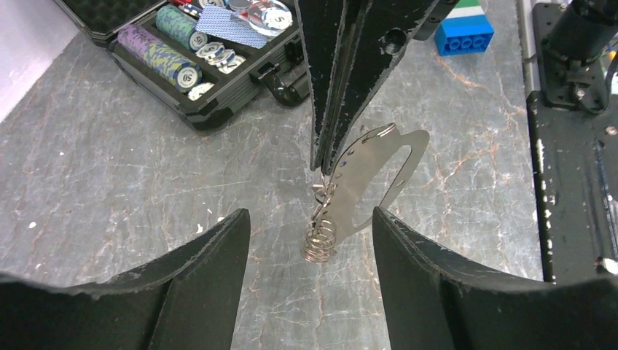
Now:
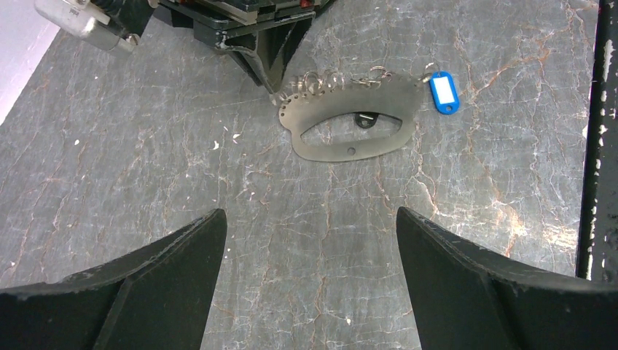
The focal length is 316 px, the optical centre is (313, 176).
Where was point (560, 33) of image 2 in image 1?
[502, 131]
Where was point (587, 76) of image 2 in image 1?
[528, 168]
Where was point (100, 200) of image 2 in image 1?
hidden
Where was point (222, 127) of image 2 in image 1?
[206, 210]
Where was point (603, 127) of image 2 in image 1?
[547, 212]
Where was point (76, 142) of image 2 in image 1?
[32, 225]
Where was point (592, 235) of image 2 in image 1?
hidden
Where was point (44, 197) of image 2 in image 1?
out of view
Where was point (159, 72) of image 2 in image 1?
[135, 151]
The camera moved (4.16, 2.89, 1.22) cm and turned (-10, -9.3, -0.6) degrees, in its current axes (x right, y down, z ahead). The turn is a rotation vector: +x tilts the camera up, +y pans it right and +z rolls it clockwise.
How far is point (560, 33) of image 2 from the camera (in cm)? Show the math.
Same point in image 1: (502, 131)
Lens distortion: small
With the camera's turn undone = (502, 131) rotated by (10, 9.3, 0.6) degrees = (592, 66)
Parallax in y = 66 − 33 = 33 px
Pixels from centre = 66 − 176 = -110 px
Depth = (focal length × move down − pixels from centre × move ahead) / parallax = (316 × 2.89 − (-110) × 1.22) / 33 = (913.24 − (-134.2)) / 33 = 1047.44 / 33 = 31.7 cm
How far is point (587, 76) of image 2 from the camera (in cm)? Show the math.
Same point in image 1: (528, 168)
Lens distortion: small
With the camera's turn undone = (528, 168) rotated by (10, 9.3, 0.6) degrees = (620, 110)
Parallax in y = 110 − 76 = 34 px
Pixels from centre = 110 − 176 = -66 px
Depth = (focal length × move down − pixels from centre × move ahead) / parallax = (316 × 2.89 − (-66) × 1.22) / 34 = (913.24 − (-80.52)) / 34 = 993.76 / 34 = 29.2 cm
